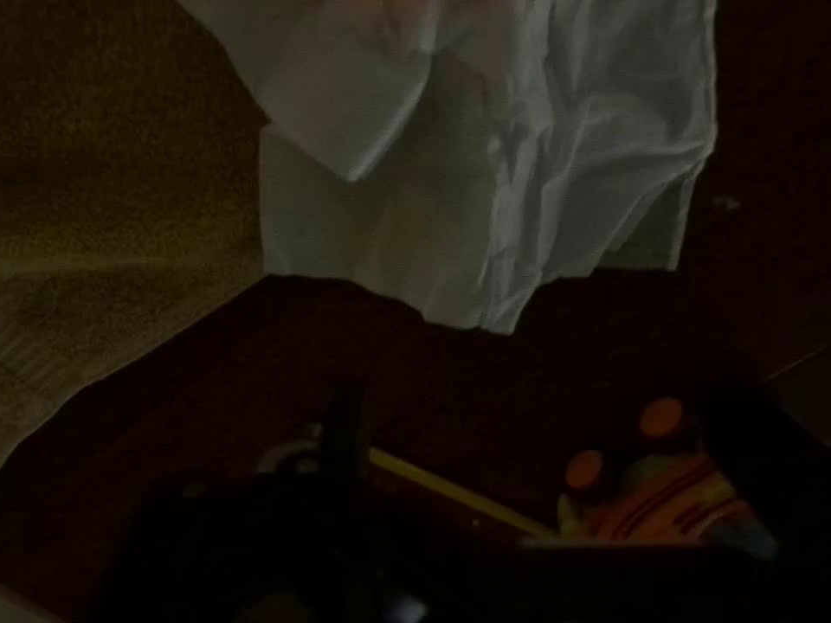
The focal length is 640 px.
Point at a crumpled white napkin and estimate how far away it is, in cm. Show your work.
Pixel: (418, 215)
Edge pixels: (260, 166), (703, 166)
Size in pixels = 703 - 260 = 443 px
Physical size ≈ 15.7 cm
Distance = focal length · physical size / size in pixels = 640 · 15.7 / 443 = 22.7 cm
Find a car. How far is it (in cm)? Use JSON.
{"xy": [664, 501], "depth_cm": 27.5}
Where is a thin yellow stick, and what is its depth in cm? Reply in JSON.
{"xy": [462, 493], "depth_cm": 31.6}
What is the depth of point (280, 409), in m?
0.29
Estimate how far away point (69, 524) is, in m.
0.33
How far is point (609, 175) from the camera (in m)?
0.23
